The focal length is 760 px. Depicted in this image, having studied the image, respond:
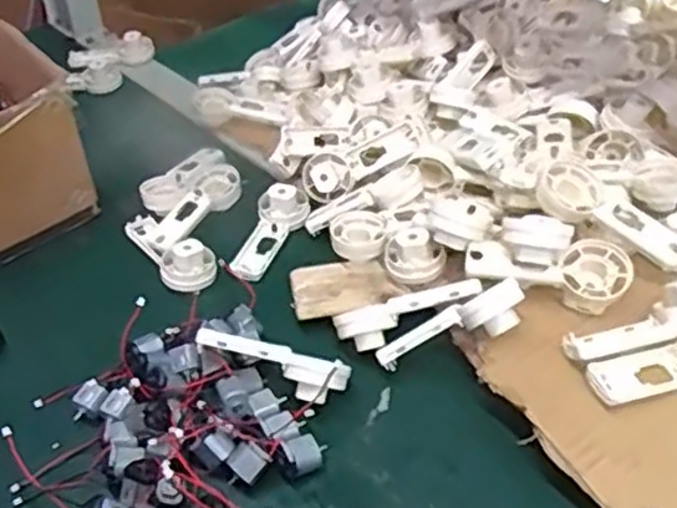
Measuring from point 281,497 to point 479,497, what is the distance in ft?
0.35

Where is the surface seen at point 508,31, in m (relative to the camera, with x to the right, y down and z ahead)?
(0.140, -0.187, 0.646)

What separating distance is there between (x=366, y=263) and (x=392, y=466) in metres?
0.15

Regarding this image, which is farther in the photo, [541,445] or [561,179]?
[561,179]

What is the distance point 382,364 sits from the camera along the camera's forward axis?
1.536ft

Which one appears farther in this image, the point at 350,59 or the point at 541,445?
the point at 350,59

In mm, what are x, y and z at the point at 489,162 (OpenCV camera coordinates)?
(101, -63, 525)

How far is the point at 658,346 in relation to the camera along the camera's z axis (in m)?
0.44

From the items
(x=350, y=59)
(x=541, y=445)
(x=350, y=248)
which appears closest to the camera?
(x=541, y=445)

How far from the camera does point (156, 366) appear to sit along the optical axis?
46.8cm

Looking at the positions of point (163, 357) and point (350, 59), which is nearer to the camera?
point (163, 357)

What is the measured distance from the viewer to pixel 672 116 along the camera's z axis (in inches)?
21.94

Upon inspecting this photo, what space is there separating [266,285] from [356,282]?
0.07 metres

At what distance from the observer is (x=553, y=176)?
1.615ft

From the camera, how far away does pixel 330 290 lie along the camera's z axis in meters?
0.52

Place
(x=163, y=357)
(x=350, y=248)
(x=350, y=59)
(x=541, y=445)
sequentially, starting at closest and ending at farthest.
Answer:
1. (x=541, y=445)
2. (x=163, y=357)
3. (x=350, y=248)
4. (x=350, y=59)

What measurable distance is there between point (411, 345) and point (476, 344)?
0.04 meters

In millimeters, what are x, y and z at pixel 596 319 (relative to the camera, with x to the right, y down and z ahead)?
(153, 39, 471)

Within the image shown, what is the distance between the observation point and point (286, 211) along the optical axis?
582 mm

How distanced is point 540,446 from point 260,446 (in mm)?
148

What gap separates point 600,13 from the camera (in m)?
0.64

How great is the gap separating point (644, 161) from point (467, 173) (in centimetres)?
11.8

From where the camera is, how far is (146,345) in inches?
18.83
